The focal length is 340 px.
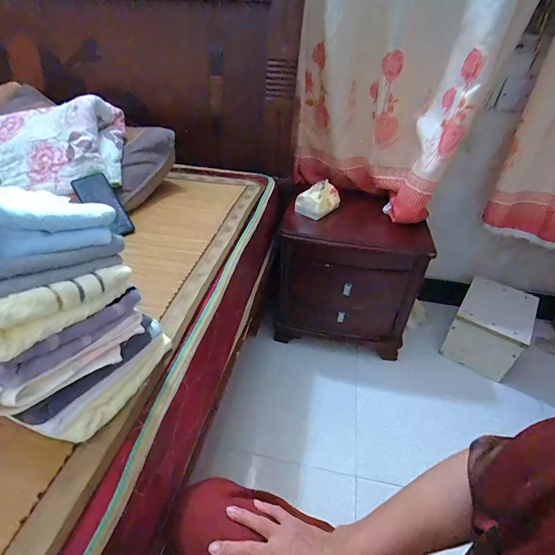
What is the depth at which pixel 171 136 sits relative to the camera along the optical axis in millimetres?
976

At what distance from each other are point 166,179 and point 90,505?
0.934m

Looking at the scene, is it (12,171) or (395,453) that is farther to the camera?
(395,453)

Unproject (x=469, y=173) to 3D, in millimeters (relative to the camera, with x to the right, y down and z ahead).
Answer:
(662, -357, 1172)

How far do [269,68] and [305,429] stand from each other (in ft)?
3.596

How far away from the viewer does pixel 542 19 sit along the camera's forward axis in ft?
2.585

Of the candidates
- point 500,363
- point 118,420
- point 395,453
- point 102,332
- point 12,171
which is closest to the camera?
point 102,332

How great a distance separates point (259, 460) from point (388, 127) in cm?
106.3

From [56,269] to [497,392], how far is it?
4.468 feet

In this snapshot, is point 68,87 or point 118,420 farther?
point 68,87

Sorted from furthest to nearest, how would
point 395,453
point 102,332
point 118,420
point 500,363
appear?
point 500,363 → point 395,453 → point 118,420 → point 102,332

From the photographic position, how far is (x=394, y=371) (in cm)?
128.1

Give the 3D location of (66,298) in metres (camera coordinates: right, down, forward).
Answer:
(-0.220, 0.022, 0.355)

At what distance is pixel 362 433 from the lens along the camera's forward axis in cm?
105.2

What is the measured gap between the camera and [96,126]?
0.876m

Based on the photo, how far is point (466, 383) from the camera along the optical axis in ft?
4.052

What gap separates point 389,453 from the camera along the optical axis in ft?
3.354

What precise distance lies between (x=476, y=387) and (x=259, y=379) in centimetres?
77.8

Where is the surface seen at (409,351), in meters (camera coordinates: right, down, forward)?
(0.504, 0.283, 1.301)

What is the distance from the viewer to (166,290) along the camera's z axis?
659 mm

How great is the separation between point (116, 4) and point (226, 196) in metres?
0.716

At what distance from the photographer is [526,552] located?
8.99 inches
